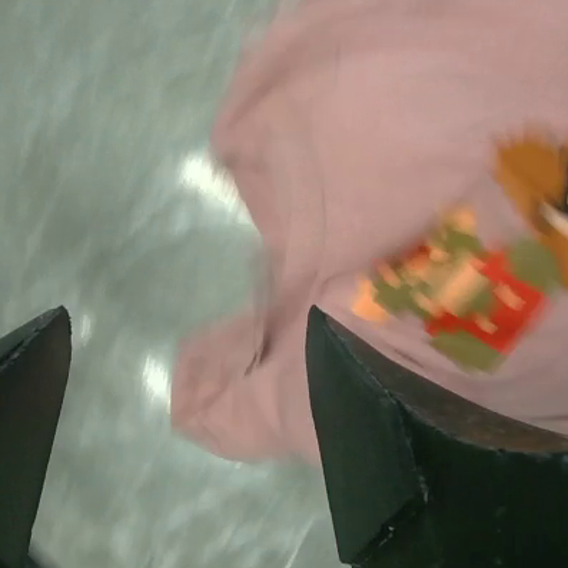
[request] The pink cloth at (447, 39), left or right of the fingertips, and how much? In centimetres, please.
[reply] Right: 17.5 centimetres
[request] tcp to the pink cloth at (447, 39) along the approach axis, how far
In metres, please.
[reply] 0.293 metres
